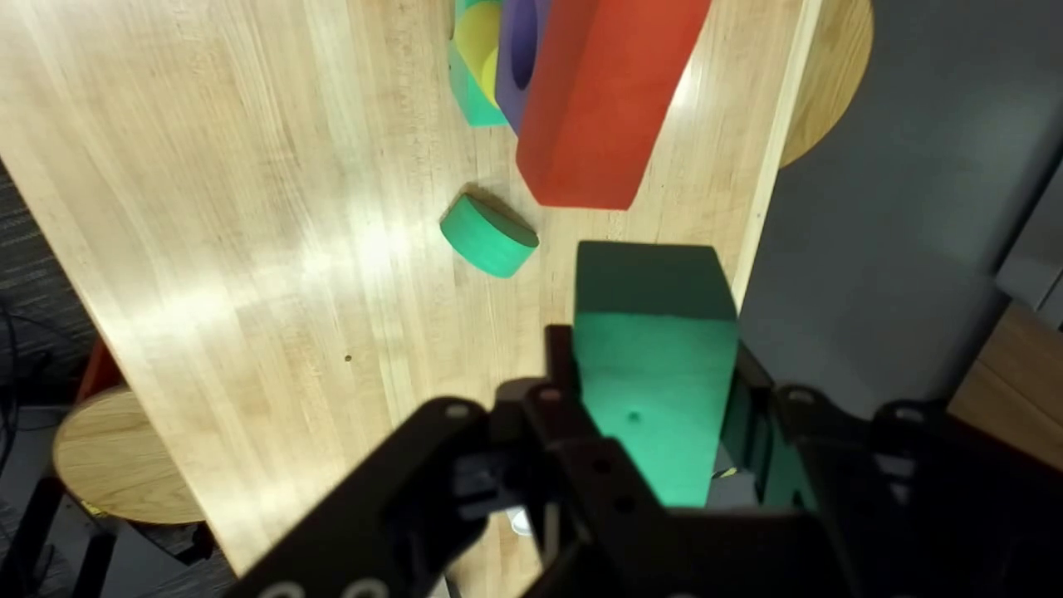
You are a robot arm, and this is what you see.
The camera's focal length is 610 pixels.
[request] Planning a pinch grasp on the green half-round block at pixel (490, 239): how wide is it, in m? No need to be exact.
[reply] 0.05 meters.
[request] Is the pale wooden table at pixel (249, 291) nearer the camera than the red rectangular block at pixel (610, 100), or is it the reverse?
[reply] The red rectangular block.
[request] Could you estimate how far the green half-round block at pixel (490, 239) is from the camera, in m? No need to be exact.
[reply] 0.48 meters.
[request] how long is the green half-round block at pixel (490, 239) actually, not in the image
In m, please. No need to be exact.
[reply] 0.07 meters.
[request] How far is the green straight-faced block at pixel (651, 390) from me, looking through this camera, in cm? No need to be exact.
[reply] 15 centimeters.
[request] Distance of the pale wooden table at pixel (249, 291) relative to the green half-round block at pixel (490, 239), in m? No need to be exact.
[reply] 0.20 meters.
